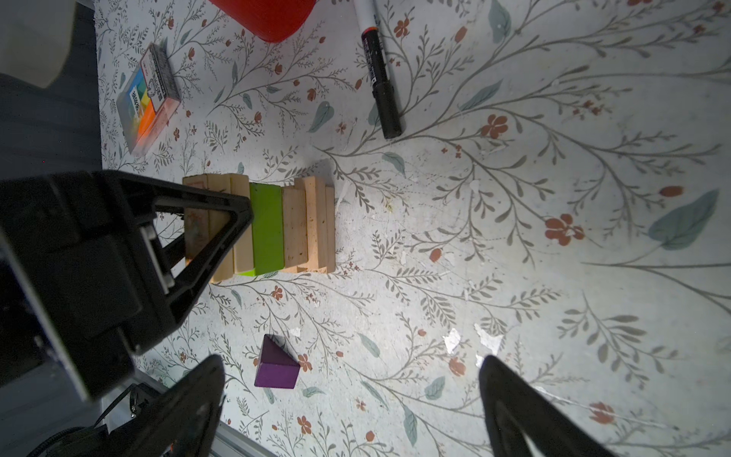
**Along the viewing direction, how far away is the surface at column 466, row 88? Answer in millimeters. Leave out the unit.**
183

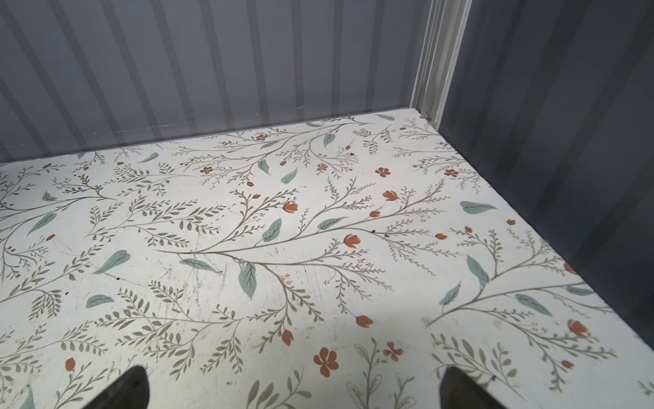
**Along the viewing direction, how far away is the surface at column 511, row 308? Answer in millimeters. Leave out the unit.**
229

